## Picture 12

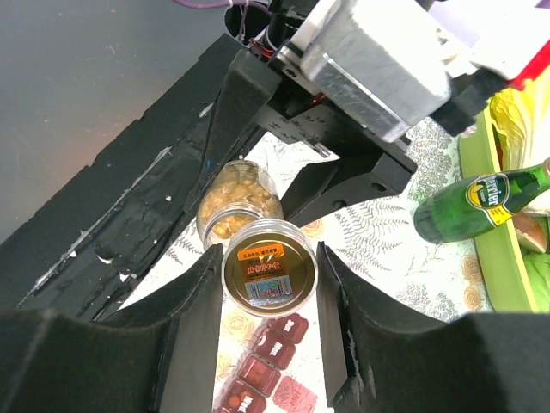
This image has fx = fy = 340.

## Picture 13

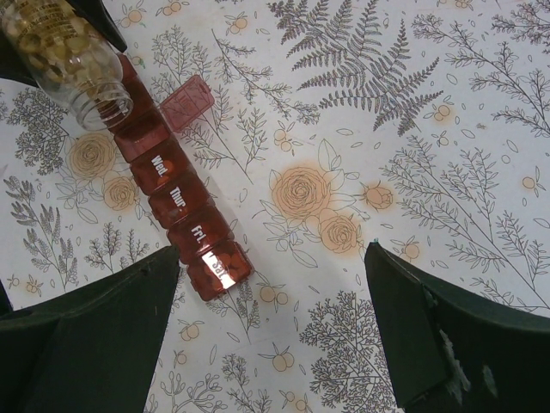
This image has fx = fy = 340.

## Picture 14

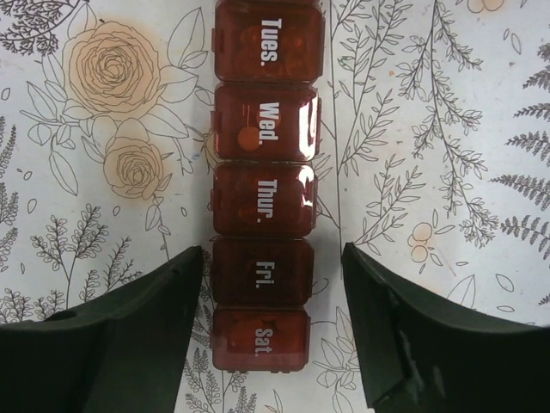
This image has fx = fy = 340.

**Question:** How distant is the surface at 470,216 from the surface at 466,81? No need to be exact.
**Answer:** about 6 centimetres

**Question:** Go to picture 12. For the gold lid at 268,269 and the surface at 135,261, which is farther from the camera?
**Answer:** the surface at 135,261

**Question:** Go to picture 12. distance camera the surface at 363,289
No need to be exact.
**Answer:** about 9 centimetres

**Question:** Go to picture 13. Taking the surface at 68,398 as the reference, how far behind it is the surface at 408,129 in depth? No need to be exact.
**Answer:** about 18 centimetres

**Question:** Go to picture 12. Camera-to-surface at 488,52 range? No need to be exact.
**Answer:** about 11 centimetres

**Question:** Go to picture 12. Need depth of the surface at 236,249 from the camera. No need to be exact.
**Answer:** about 13 centimetres

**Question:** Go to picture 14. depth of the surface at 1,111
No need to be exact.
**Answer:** about 14 centimetres

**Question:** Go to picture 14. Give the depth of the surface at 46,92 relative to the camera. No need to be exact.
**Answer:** about 14 centimetres

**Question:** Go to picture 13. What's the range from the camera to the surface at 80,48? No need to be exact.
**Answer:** about 20 centimetres

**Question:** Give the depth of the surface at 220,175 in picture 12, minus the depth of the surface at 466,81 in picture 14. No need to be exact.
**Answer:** 7 centimetres

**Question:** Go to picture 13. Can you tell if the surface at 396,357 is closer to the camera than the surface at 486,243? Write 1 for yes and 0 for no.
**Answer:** 1

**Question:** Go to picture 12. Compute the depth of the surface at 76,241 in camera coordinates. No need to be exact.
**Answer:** about 35 centimetres

